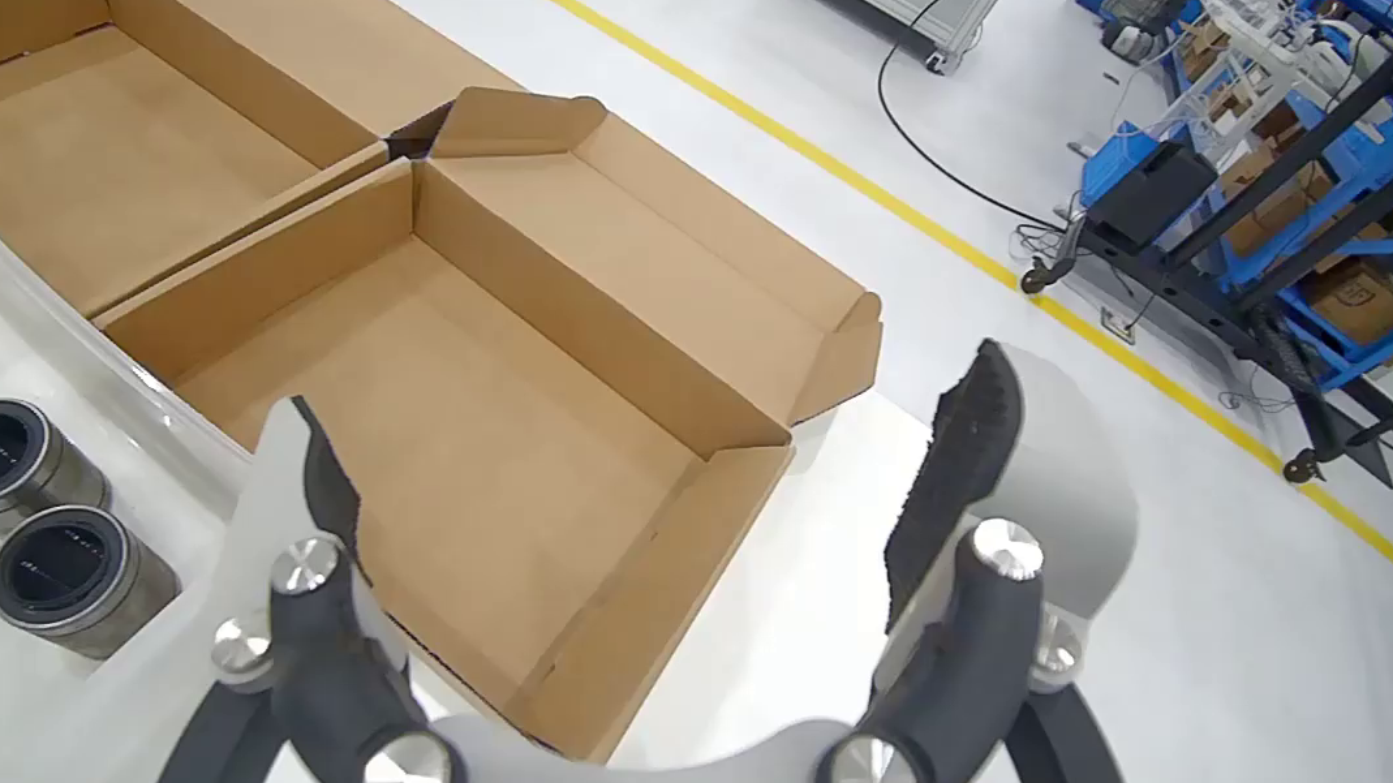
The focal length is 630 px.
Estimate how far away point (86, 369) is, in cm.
32.9
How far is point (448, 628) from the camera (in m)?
0.334
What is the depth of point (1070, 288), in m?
2.039
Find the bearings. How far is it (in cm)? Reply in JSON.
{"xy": [77, 559], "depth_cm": 25.7}
